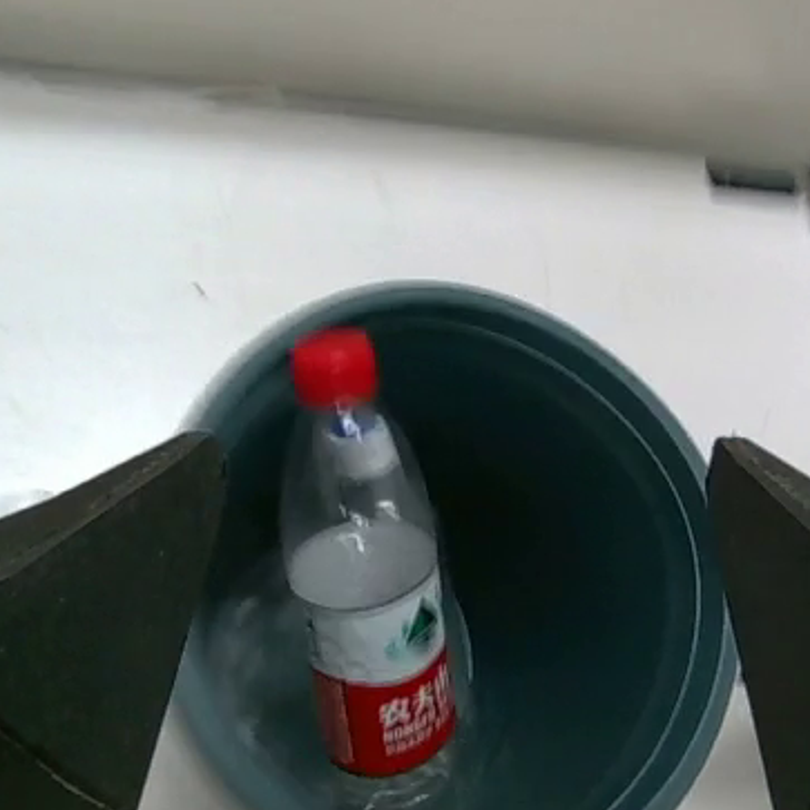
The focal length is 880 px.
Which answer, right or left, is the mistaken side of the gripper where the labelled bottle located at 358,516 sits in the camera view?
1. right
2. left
1

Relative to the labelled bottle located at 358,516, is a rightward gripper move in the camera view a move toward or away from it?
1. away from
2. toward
1

